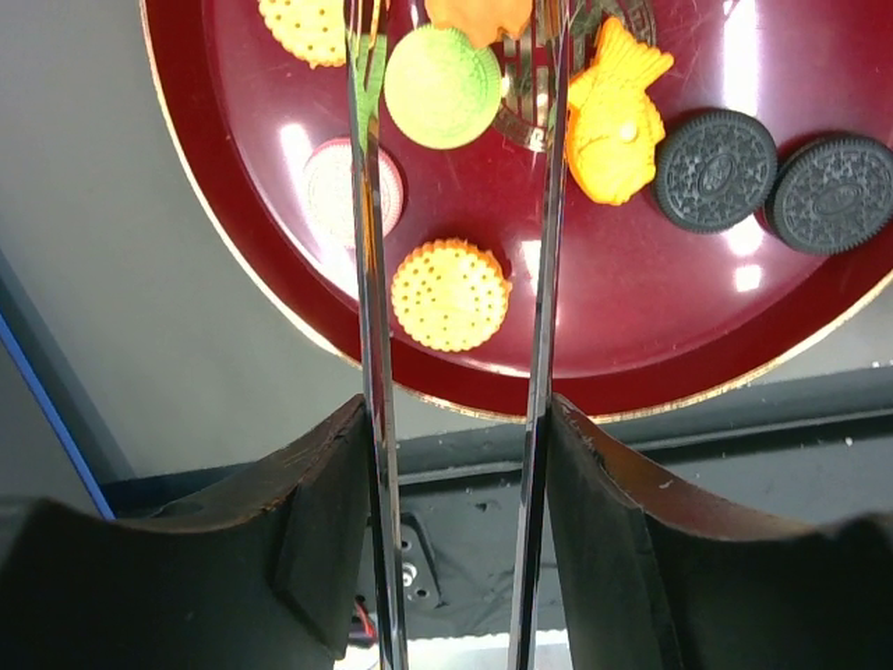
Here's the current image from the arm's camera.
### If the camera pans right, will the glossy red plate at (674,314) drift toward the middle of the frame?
yes

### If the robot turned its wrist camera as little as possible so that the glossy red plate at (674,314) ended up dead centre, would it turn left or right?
right

